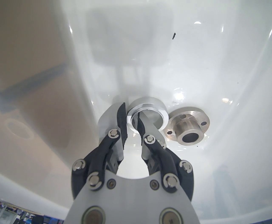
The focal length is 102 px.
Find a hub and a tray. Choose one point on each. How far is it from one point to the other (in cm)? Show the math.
Hub: pixel (188, 129), depth ≈ 11.0 cm
Tray: pixel (191, 53), depth ≈ 8.4 cm
Difference across the image ≈ 7.0 cm
Depth difference = 11.0 − 8.4 = 2.6 cm
Total distance = √(difference across the image² + depth difference²) = √(7.0² + 2.6²) = 7.5 cm
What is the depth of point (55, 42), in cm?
7.3
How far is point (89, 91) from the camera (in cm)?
11.0
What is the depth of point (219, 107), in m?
0.115
